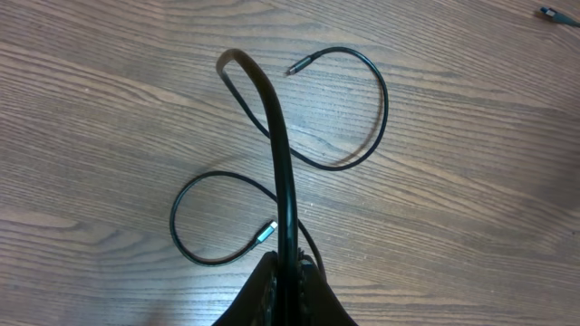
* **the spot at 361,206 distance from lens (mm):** 362
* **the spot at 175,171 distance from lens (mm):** 325
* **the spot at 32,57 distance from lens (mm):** 295
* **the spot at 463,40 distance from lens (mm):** 365
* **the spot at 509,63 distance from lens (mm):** 378
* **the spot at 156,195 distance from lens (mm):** 324
